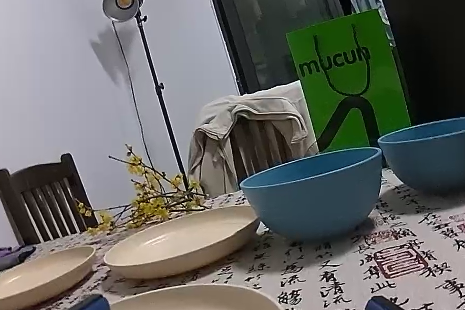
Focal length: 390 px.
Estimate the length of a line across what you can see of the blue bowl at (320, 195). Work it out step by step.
True span ~ 12.4 cm
Edge pixels: (256, 213), (380, 181)
Apparent span = sqrt((380 - 256)**2 + (213 - 181)**2) = 128 px
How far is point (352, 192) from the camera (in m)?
0.341
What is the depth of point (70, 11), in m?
1.631
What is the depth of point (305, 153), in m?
1.355
